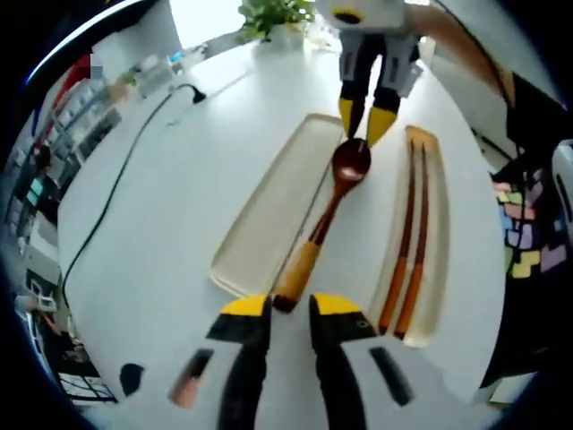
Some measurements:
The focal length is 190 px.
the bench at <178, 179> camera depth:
20.3 cm
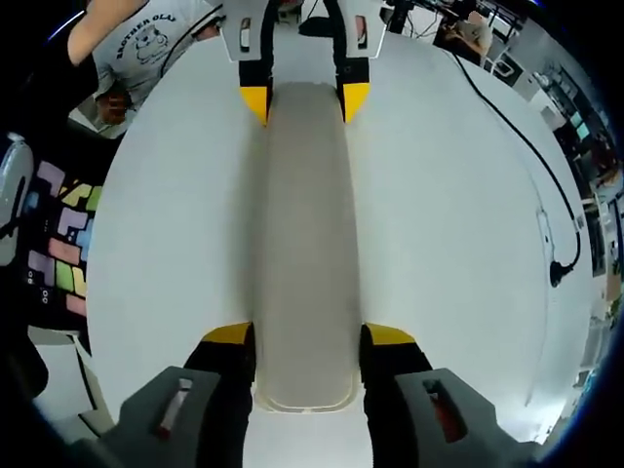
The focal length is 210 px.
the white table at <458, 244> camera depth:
13.0 cm
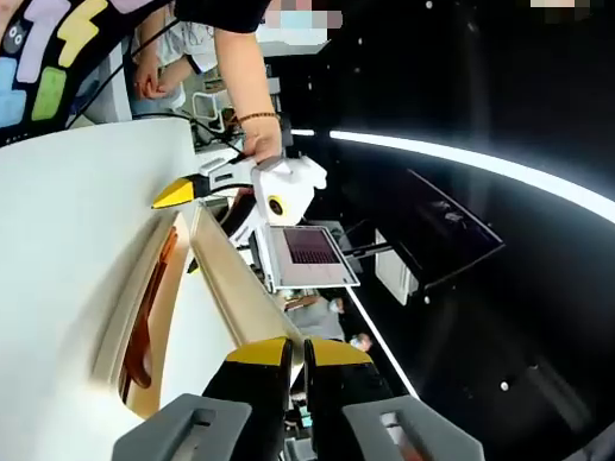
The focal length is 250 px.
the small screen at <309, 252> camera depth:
79.7 cm
